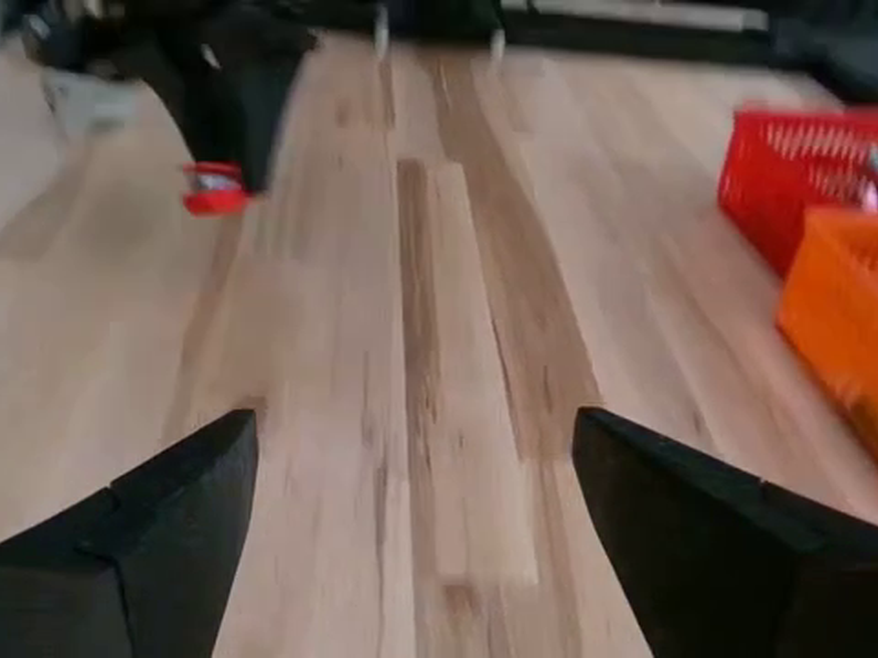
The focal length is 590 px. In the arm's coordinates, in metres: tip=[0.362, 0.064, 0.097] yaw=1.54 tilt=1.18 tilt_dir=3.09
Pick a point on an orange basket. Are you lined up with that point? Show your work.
Orange basket: at (860, 317)
Going straight down, the gripper lands at: (388, 645)
Error right in the image ~ 0.202 m
Error up in the image ~ 0.121 m
Image right, in the arm's axes = (cos(yaw), sin(yaw)) = (cos(1.54), sin(1.54)) = (0.031, 1.000)
Image up, in the arm's axes = (-sin(yaw), cos(yaw)) = (-1.000, 0.031)
Move = error right * image right + error up * image up = 0.202 * (0.031, 1.000) + 0.121 * (-1.000, 0.031) = (-0.115, 0.206) m
New position = tip + move = (0.362, 0.064) + (-0.115, 0.206) = (0.247, 0.270) m
Length of the move = sqrt((-0.115)**2 + 0.206**2) = 0.236 m
Lined up (within 0.02 m)? 0.236 >= 0.02, so no
